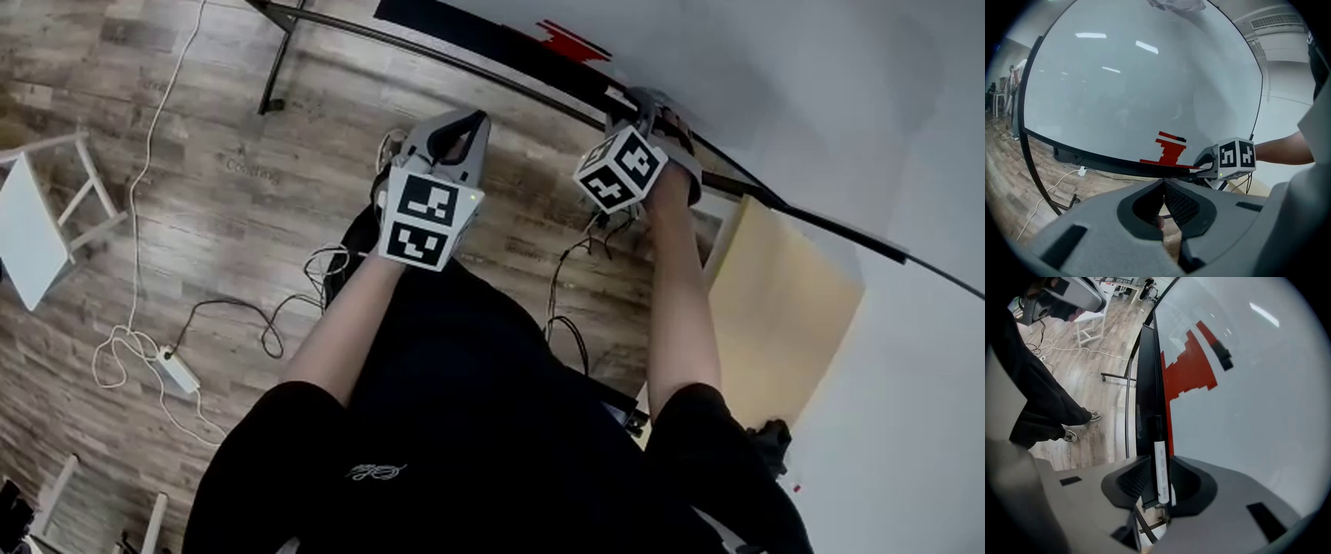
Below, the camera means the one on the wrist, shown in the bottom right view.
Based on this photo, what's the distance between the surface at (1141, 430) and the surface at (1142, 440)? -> 1.7 cm
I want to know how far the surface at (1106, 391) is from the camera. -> 85.7 cm
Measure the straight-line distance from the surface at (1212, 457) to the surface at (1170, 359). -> 16.5 cm
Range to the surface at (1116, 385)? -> 93.2 cm
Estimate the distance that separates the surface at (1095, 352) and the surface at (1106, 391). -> 68.7 cm
